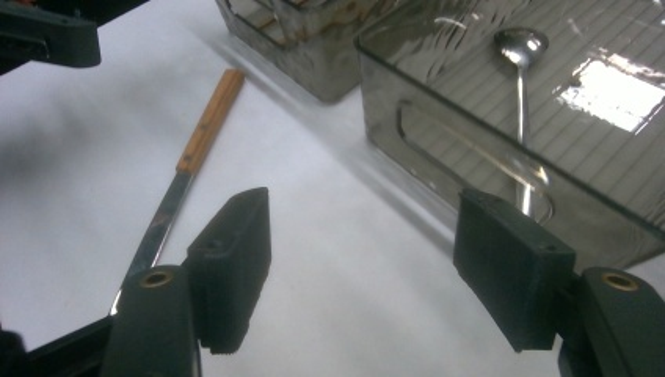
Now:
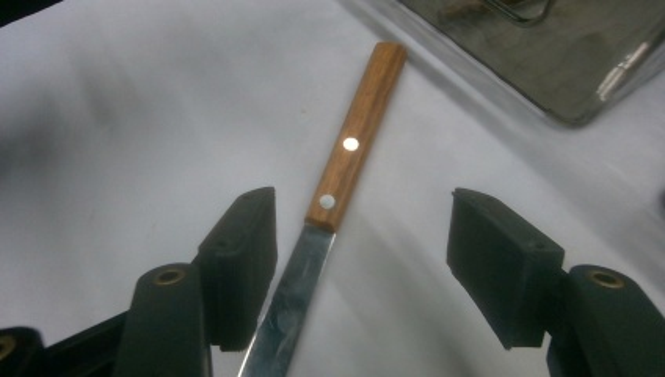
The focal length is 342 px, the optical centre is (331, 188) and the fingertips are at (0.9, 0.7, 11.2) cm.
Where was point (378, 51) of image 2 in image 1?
[225, 74]
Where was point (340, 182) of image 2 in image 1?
[195, 147]
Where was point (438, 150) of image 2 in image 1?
[258, 125]
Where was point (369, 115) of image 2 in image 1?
[215, 110]
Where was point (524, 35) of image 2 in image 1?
[291, 56]
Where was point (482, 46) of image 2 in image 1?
[283, 65]
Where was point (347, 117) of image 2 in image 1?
[204, 112]
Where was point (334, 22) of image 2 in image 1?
[208, 60]
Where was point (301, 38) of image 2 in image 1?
[186, 71]
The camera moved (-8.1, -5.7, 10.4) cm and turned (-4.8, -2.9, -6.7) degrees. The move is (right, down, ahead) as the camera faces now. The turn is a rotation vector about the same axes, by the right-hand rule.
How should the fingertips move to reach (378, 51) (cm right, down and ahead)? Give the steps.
In image 1: (225, 74)
Lens distortion: small
Corrected for the turn = (225, 74) rotated by (4.8, 2.9, 6.7) degrees = (256, 32)
Shift in x = 256 - 378 = -122 px
Pixels from centre = 256 - 331 = -75 px
Depth = (focal length * move right - pixels from centre * move ahead) / shift = (342 * (-8.1) - (-75) * 10.4) / (-122) = (-2770.2 - (-780)) / (-122) = -1990.2 / (-122) = 16.3 cm
Right of the camera = (x - centre x) * depth / focal length = (378 - 331) * 16.3 / 342 = 2.2 cm
Down from the camera = (y - centre y) * depth / focal length = (51 - 188) * 16.3 / 342 = -6.5 cm
From the fingertips = (right, down, depth) - fingertips = (2.2, -6.5, 16.3) - (0.9, 0.7, 11.2) = (1.3, -7.2, 5.1) cm
Between the fingers? no
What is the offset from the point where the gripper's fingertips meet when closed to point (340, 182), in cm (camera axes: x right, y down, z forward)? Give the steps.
In image 1: (195, 147)
Lens distortion: small
Corrected for the turn = (195, 147) rotated by (4.8, 2.9, 6.7) degrees = (220, 104)
Shift in x = 220 - 340 = -120 px
Pixels from centre = 220 - 331 = -111 px
Depth = (focal length * move right - pixels from centre * move ahead) / shift = (342 * (-8.1) - (-111) * 10.4) / (-120) = (-2770.2 - (-1154.4)) / (-120) = -1615.8 / (-120) = 13.5 cm
Right of the camera = (x - centre x) * depth / focal length = (340 - 331) * 13.5 / 342 = 0.4 cm
Down from the camera = (y - centre y) * depth / focal length = (182 - 188) * 13.5 / 342 = -0.2 cm
From the fingertips = (right, down, depth) - fingertips = (0.4, -0.2, 13.5) - (0.9, 0.7, 11.2) = (-0.5, -0.9, 2.3) cm
Between the fingers? no
